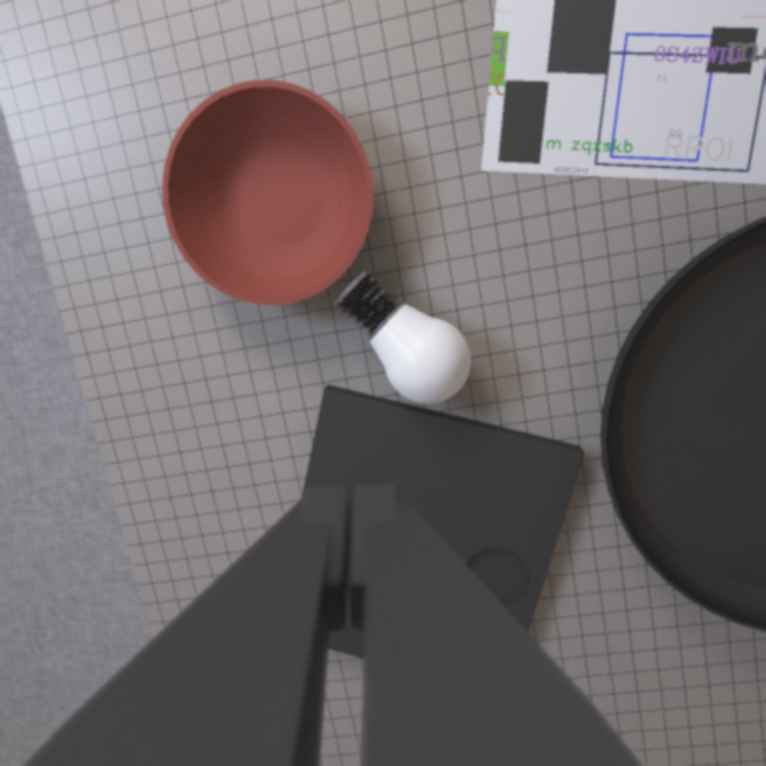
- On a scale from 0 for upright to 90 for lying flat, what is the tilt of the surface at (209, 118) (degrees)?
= 29
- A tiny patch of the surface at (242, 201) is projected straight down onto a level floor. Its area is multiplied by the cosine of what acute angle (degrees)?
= 0
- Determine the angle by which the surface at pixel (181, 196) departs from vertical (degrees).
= 30
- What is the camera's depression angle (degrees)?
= 77
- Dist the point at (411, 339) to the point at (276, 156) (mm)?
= 120
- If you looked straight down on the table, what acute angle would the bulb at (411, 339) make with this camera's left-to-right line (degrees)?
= 43
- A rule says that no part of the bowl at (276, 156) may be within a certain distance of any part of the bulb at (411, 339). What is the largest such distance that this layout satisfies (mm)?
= 6
